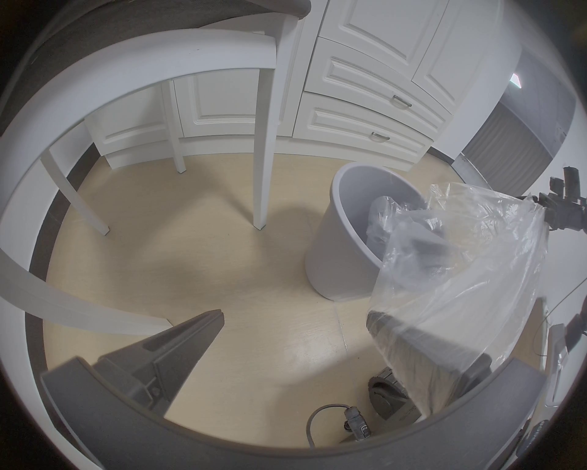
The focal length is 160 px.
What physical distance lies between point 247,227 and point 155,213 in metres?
0.289

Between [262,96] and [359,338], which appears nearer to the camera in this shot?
[262,96]

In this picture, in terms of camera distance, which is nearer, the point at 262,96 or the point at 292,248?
the point at 262,96

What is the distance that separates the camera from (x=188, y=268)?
1.064 feet

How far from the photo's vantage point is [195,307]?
0.289 meters

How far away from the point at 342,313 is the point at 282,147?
61.8cm

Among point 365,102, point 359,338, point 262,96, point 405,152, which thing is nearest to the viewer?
point 262,96

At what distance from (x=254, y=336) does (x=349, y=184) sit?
1.145ft

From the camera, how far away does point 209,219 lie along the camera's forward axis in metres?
0.400

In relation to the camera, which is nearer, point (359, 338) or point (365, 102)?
point (359, 338)

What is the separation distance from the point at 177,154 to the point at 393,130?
0.866m

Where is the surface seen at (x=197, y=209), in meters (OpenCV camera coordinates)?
(-0.276, -0.076, 0.407)

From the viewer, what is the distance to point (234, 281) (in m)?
0.336

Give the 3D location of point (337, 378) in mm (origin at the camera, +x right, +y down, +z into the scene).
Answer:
(96, 312, 268)

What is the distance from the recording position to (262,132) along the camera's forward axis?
7.89 inches

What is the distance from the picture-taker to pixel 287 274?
37.1 centimetres

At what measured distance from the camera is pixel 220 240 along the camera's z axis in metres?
0.378

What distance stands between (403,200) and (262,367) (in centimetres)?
44.3

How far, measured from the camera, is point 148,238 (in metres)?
0.331

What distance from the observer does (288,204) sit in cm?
48.2

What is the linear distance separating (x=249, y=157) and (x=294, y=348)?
0.632 metres

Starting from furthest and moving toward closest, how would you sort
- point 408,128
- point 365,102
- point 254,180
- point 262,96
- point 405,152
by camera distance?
point 405,152 → point 408,128 → point 365,102 → point 254,180 → point 262,96

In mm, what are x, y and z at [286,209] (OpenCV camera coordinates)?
(-22, -78, 470)
